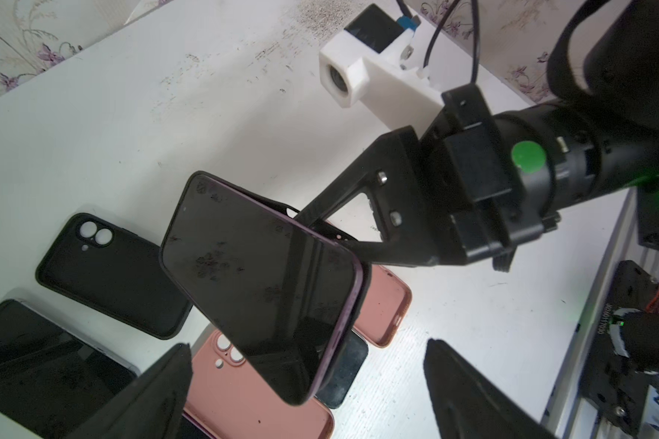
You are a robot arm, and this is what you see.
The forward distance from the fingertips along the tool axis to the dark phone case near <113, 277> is 14.2 cm.
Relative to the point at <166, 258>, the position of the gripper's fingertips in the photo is lower.
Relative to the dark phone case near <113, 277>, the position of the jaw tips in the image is lower.
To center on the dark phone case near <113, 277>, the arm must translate left.
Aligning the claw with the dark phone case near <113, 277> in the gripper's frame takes 20.5 cm left and 8.5 cm down.
